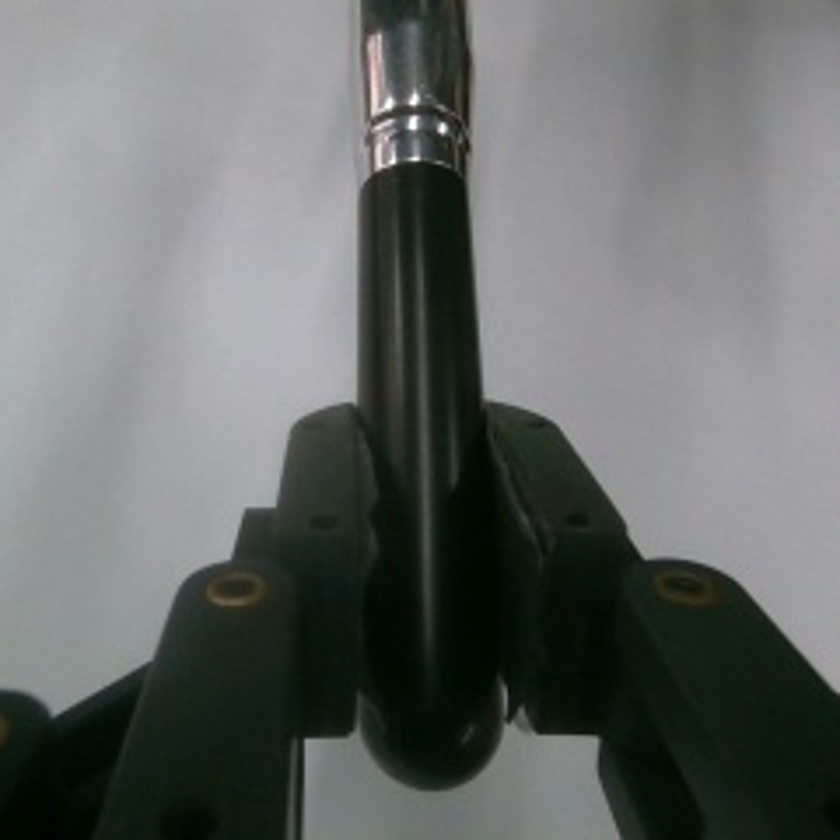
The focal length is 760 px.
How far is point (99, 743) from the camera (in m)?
0.064
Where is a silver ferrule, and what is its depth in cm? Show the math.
Location: (411, 40)
Opposite edges: (365, 89), (470, 85)
Apparent size = √((470 − 365)² + (89 − 85)²) = 105 px
Actual size ≈ 1.7 cm
Depth = focal length × actual size ÷ apparent size = 760 × 1.7 ÷ 105 = 12.3 cm
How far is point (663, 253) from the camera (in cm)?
23.6
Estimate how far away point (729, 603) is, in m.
0.067
